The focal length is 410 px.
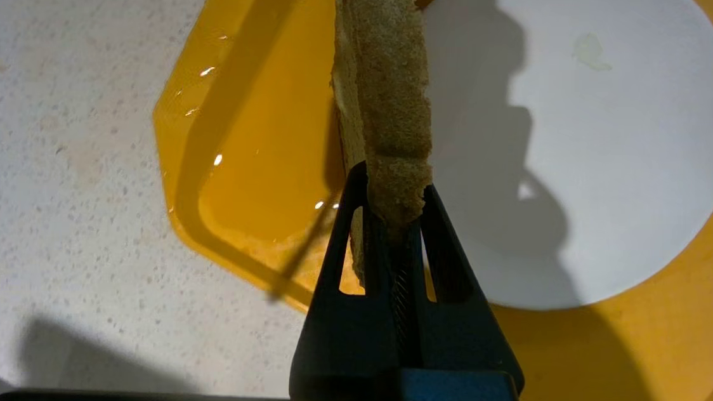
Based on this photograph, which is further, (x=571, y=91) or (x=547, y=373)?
(x=547, y=373)

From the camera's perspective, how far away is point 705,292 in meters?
0.261

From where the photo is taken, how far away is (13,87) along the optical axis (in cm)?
25.5

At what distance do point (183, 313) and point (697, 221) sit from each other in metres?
0.320

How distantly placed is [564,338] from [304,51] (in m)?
0.247

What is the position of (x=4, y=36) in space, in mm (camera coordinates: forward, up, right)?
(250, 103, -222)

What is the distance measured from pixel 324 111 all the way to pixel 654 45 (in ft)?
0.604

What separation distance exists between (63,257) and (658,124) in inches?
15.02

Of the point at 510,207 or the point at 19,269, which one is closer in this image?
the point at 510,207

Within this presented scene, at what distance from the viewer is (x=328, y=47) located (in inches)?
9.49

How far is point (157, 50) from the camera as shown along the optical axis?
248mm

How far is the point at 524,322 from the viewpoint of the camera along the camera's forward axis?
27.0cm

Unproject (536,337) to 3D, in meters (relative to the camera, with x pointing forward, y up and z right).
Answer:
(0.271, -0.090, 0.118)

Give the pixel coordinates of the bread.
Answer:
(387, 85)

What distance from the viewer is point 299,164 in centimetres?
25.7

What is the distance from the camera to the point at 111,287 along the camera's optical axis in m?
0.278

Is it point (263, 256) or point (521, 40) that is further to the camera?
point (263, 256)

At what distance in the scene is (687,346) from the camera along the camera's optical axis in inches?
10.61
